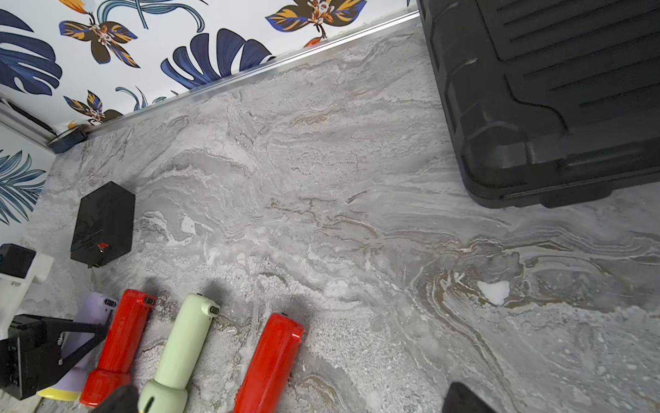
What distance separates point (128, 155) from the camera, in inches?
21.1
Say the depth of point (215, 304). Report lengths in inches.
12.8
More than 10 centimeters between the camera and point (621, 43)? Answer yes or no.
Yes.
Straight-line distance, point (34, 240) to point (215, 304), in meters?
0.509
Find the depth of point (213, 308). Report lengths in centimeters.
32.2
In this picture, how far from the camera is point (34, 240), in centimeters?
54.5
